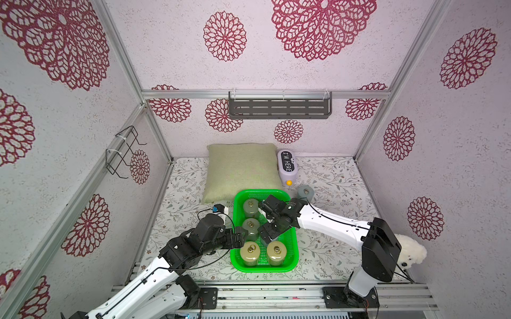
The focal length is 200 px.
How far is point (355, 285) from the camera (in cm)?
61.9
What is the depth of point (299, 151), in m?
1.271
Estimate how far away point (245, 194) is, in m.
0.966
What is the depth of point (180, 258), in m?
0.489
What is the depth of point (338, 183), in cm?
112.2
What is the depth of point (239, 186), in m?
0.959
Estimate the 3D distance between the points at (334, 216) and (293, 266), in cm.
32.8
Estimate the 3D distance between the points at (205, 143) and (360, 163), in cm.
99.1
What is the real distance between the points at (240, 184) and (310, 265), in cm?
47.6
